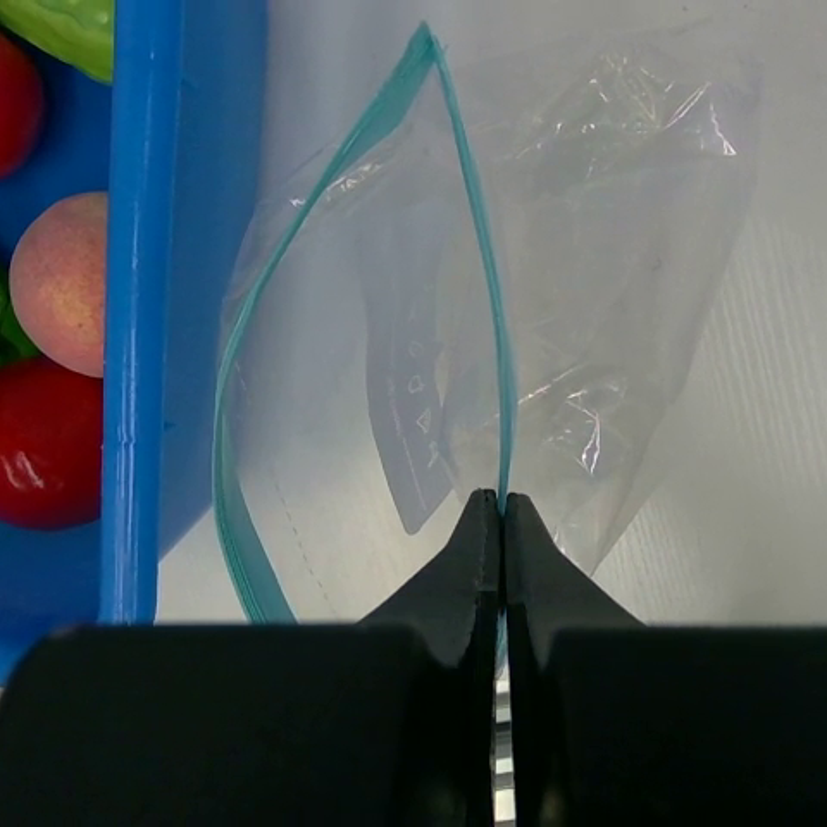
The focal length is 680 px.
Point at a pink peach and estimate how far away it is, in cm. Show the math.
Pixel: (57, 271)
Edges: (55, 361), (59, 203)
Apparent size = sqrt((59 - 55)^2 + (361 - 203)^2) = 158 px
Physical size ≈ 6.1 cm
Depth = focal length * physical size / apparent size = 680 * 6.1 / 158 = 26.3 cm
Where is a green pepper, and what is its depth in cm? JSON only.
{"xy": [73, 30], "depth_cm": 26.0}
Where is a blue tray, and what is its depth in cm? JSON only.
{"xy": [180, 111], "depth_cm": 19.4}
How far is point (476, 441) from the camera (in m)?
0.327
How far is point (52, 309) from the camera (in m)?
0.253
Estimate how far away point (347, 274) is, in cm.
31.7
